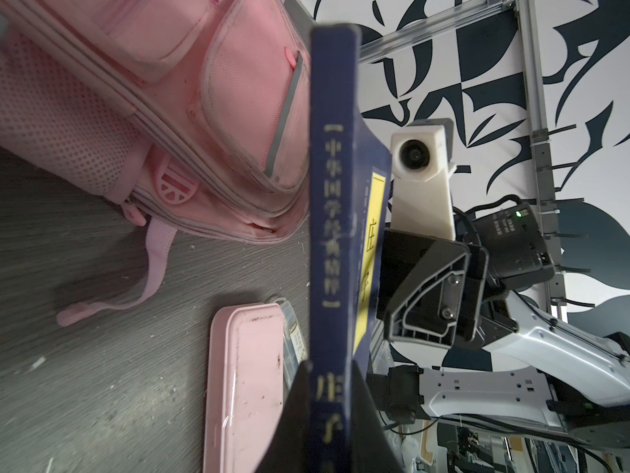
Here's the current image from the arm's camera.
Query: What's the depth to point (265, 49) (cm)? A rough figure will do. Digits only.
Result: 29
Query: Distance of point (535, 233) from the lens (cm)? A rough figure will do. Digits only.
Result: 21
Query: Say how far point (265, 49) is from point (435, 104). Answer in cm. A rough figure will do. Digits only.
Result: 59
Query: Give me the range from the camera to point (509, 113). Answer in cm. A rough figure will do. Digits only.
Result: 64
